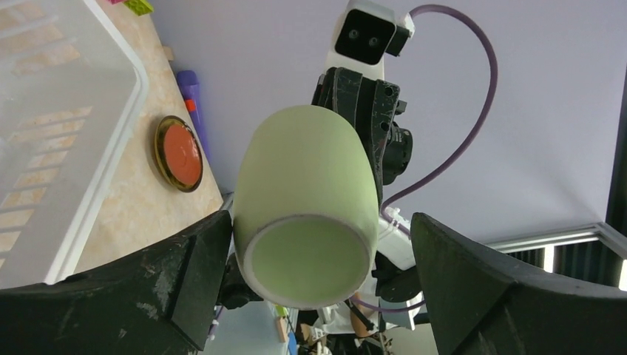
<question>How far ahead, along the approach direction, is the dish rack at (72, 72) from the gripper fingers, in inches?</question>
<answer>about 8.1 inches</answer>
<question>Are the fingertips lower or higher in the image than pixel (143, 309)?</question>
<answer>higher</answer>
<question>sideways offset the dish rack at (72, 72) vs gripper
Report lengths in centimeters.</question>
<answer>left: 25.0 centimeters</answer>
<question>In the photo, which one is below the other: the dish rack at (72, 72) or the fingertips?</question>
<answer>the fingertips</answer>
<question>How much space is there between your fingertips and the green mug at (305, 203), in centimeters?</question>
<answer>about 2.7 centimeters</answer>
